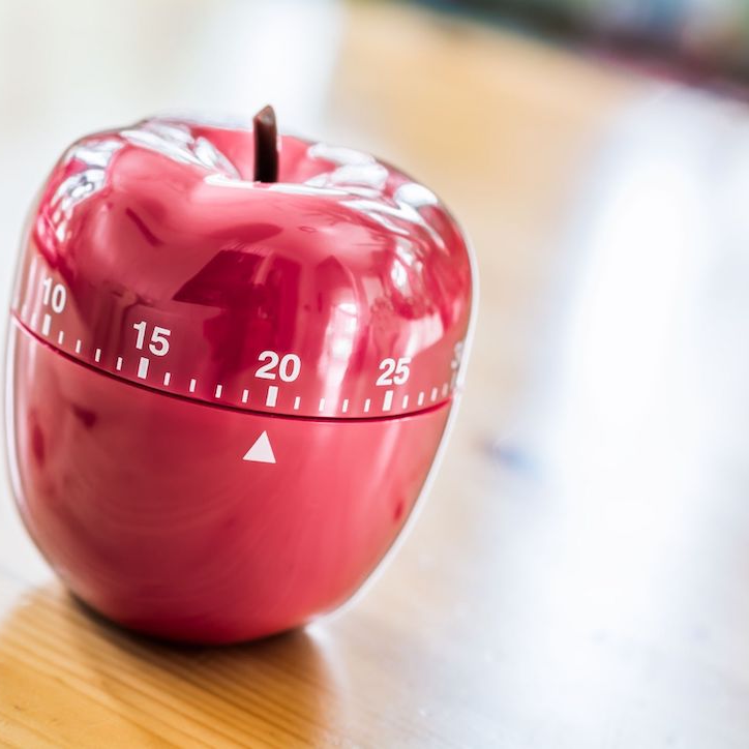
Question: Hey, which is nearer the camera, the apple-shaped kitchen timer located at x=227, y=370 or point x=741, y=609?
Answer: apple-shaped kitchen timer located at x=227, y=370

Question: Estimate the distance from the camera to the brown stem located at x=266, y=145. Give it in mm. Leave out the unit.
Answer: 291

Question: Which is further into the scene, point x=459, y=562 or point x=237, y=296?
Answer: point x=459, y=562

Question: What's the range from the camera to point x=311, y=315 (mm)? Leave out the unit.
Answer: 263

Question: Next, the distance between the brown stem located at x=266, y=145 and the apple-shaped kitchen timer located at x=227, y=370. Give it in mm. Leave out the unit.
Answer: 45

